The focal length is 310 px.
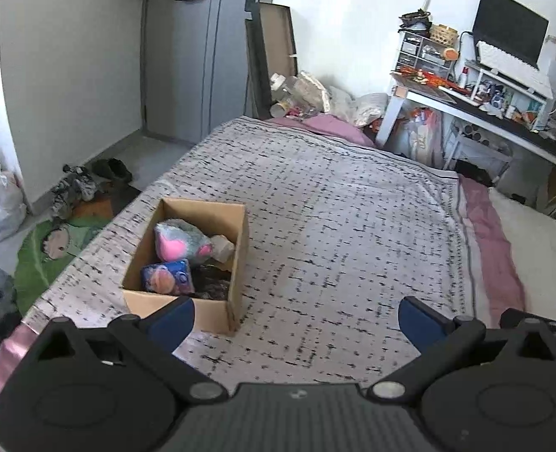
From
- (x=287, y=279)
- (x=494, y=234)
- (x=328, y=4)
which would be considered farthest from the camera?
(x=328, y=4)

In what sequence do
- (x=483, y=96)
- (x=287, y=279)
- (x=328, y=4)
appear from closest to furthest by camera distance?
(x=287, y=279) < (x=483, y=96) < (x=328, y=4)

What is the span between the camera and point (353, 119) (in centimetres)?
111.0

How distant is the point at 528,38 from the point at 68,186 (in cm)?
218.1

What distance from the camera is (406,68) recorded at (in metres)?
1.01

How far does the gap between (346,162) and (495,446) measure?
0.87 metres

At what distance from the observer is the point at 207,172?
746 millimetres

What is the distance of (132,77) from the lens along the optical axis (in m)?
1.54

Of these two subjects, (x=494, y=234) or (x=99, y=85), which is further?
(x=99, y=85)

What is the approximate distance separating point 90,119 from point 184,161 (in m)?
1.04

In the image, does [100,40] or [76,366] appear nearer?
[76,366]

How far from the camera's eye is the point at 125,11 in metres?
1.23

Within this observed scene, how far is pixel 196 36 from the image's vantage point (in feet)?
4.53

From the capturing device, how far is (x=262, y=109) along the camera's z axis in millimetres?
1121

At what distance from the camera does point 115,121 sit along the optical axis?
5.106 ft

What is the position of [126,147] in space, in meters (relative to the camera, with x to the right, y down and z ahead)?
(-0.931, -0.475, 1.709)

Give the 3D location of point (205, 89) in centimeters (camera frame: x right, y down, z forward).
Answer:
(-39.9, -73.4, 155.0)

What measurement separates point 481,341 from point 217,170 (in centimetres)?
73.3

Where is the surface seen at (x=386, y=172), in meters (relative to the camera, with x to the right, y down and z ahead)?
(0.305, -0.153, 0.836)

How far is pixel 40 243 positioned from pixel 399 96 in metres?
1.49

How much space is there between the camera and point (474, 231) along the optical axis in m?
0.69

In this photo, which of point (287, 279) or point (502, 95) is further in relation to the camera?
point (502, 95)

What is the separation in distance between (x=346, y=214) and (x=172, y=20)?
147.8 cm
